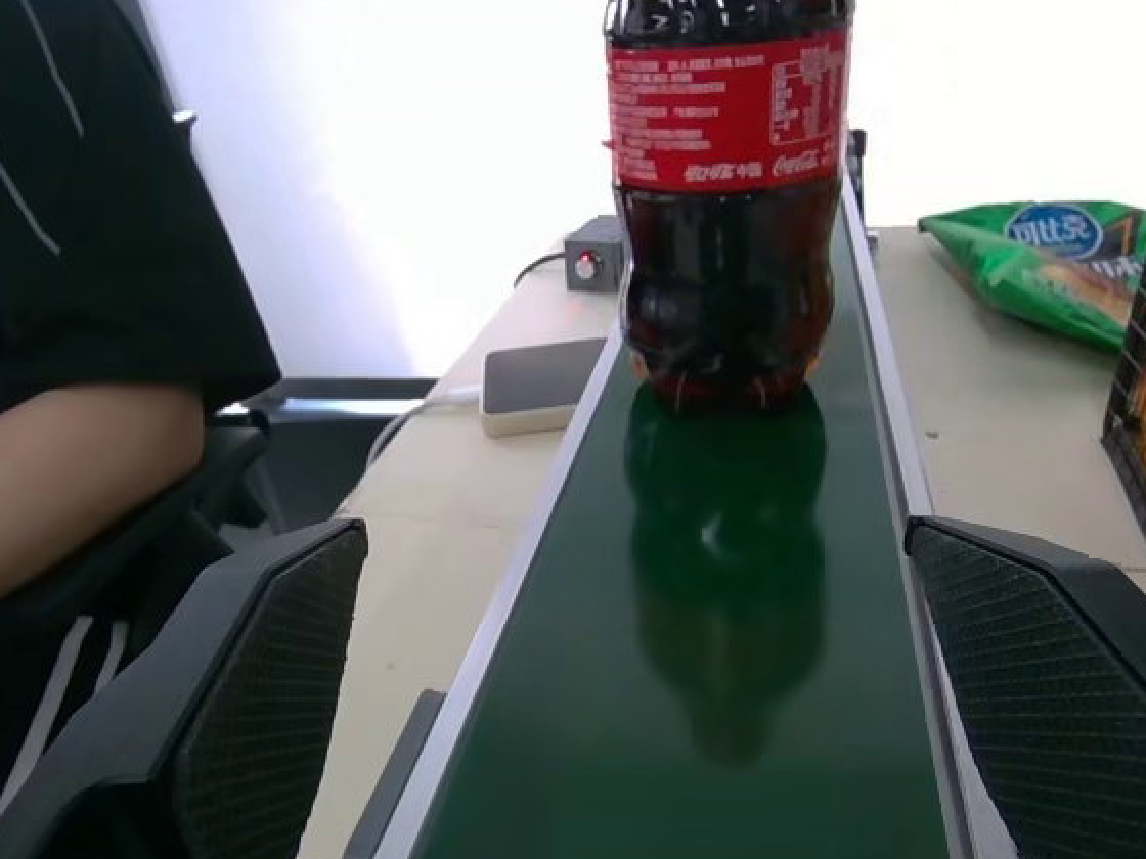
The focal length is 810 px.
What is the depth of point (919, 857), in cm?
11.9
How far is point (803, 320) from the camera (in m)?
0.227
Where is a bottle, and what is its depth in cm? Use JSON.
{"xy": [725, 60], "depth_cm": 18.8}
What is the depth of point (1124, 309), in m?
0.388
